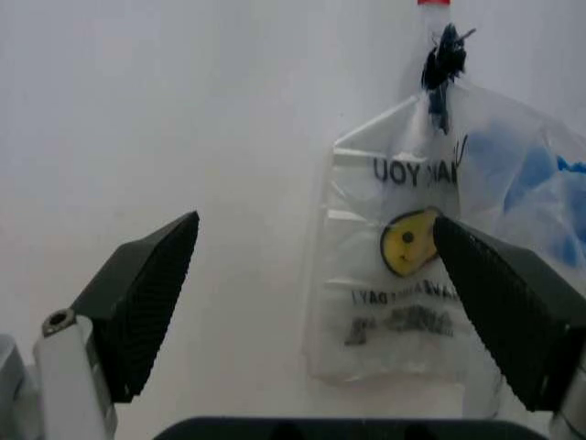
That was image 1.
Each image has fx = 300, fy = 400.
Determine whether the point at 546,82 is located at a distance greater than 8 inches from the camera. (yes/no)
yes
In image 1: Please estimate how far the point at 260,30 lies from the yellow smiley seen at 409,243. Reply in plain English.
The Euclidean distance from the point at 260,30 to the yellow smiley seen at 409,243 measures 12.7 inches.
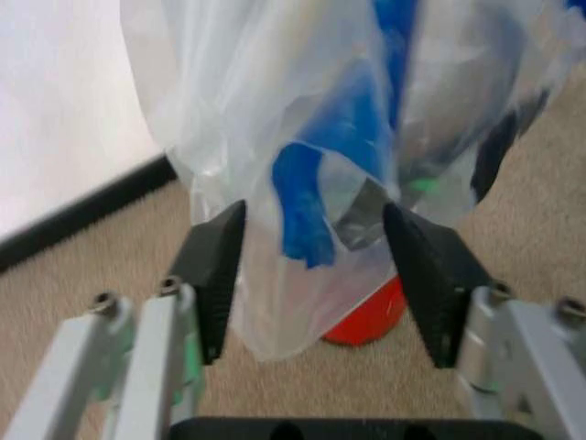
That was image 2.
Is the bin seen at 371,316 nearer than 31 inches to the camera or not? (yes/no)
yes
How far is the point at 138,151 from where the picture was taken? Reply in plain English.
Looking through the camera, the point at 138,151 is about 20.5 inches away.
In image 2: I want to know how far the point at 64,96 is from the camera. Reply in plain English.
The range from the camera to the point at 64,96 is 16.9 inches.
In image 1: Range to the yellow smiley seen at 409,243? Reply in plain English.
The yellow smiley seen at 409,243 appears at a camera distance of 18.1 inches.
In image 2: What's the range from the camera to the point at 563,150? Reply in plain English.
The point at 563,150 appears at a camera distance of 18.2 inches.
